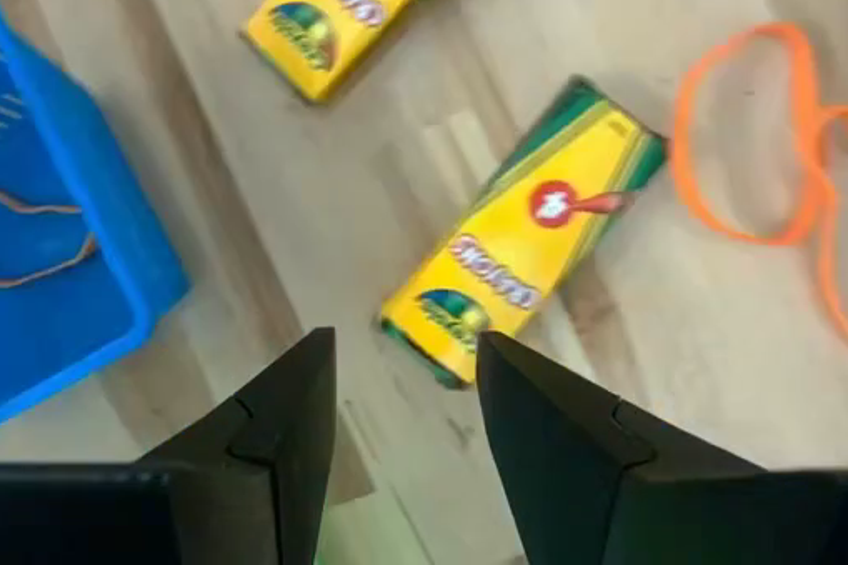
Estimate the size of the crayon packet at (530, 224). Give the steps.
True span ≈ 9.8 cm
Edge pixels: (422, 355), (625, 110)
Span in the image = √((625 - 422)² + (355 - 110)²) = 318 px
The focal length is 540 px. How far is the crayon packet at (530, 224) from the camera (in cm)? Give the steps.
Distance = focal length × true span / span in the image = 540 × 9.8 / 318 = 16.6 cm
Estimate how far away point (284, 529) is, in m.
0.06
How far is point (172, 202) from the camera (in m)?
0.21
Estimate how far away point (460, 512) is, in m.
0.20
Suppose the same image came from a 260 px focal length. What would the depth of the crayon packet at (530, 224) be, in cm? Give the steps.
Distance = focal length × true span / span in the image = 260 × 9.8 / 318 = 8.0 cm
